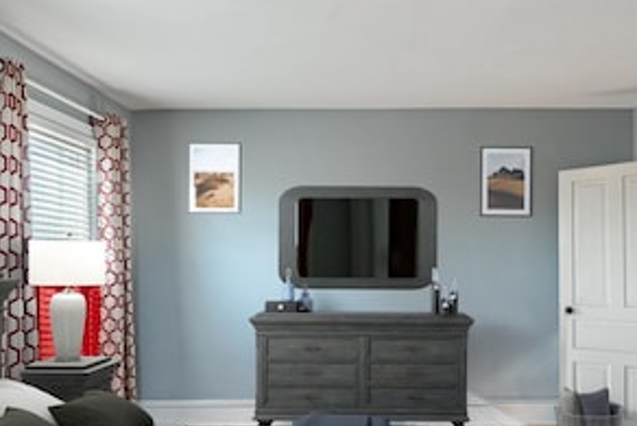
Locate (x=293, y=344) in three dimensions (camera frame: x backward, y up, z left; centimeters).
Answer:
(-482, -94, 16)

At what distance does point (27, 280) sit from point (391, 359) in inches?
92.1

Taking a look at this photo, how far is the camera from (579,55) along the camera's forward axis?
13.4 feet

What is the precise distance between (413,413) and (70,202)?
2743mm

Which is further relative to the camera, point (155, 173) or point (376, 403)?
point (155, 173)

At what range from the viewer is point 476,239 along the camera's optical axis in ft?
17.7

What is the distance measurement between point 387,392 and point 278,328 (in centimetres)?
90

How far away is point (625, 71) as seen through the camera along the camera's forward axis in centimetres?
437

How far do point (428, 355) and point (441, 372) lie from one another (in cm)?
15

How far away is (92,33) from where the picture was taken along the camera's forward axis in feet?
13.1

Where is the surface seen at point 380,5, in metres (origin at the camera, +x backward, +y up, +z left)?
(-3.41, 1.00, -0.32)

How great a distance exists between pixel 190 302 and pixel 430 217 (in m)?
2.05

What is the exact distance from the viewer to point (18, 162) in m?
3.90

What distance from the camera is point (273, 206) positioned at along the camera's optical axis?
5561 millimetres

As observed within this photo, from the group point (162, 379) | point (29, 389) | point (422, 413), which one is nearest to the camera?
point (29, 389)

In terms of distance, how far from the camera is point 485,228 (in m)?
5.39

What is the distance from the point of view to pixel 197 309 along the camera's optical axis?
5.57 metres

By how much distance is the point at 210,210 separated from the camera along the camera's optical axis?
221 inches

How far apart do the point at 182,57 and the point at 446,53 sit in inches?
63.3

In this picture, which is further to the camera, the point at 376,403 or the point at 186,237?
the point at 186,237

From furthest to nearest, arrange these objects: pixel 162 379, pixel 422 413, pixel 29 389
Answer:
pixel 162 379 → pixel 422 413 → pixel 29 389

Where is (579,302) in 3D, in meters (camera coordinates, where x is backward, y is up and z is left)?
(-4.78, -0.66, -1.93)
